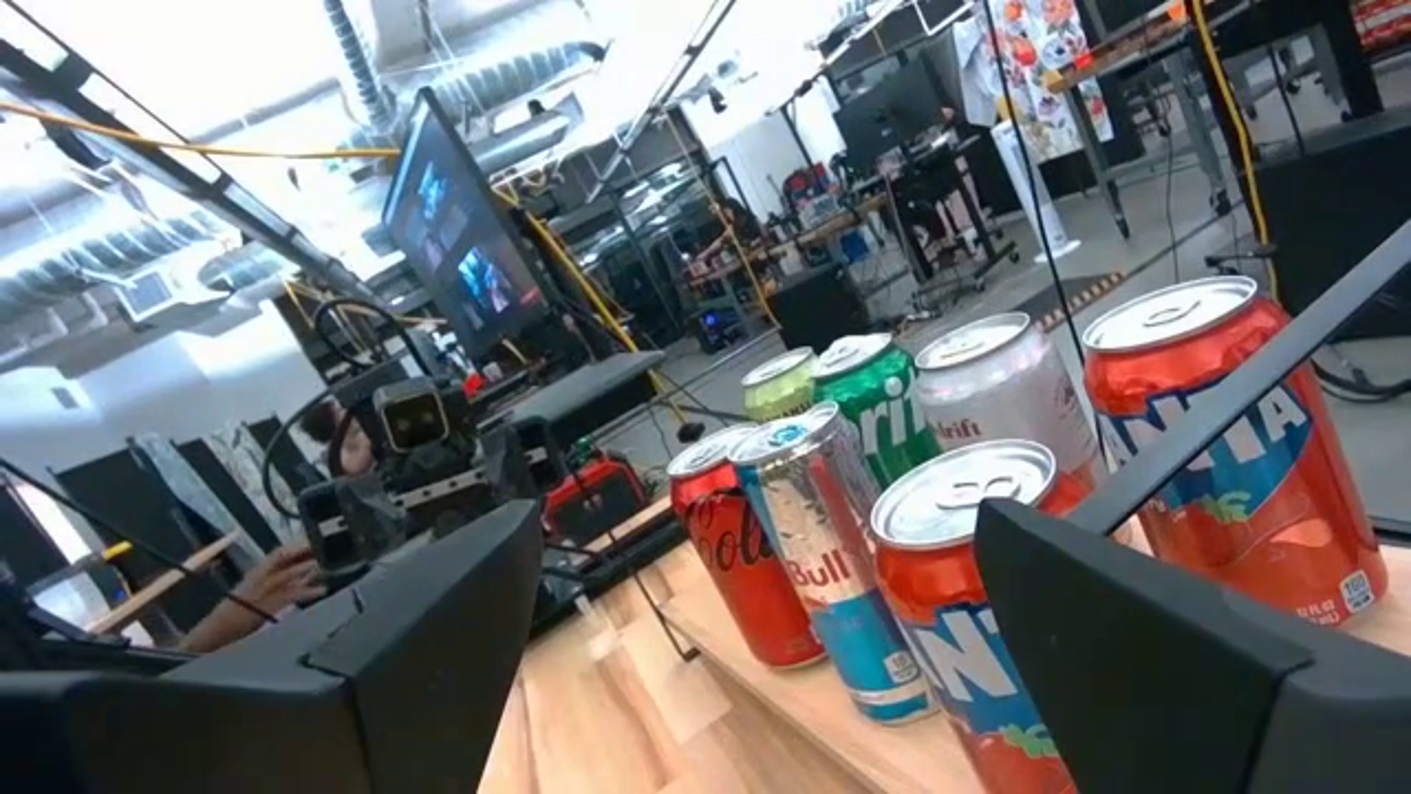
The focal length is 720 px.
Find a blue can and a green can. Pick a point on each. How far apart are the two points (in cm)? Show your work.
Blue can: pixel (805, 477), depth ≈ 28.8 cm
Green can: pixel (865, 373), depth ≈ 40.6 cm
Difference in the image plane ≈ 6.9 cm
Depth difference = 40.6 - 28.8 = 11.8 cm
Total distance = √(difference in the image plane² + depth difference²) = √(6.9² + 11.8²) = 13.7 cm
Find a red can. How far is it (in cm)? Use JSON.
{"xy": [1257, 519], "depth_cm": 24.0}
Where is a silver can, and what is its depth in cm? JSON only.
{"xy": [997, 393], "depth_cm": 31.7}
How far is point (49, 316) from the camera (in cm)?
410.7
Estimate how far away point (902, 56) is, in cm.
458.7
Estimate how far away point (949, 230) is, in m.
4.598
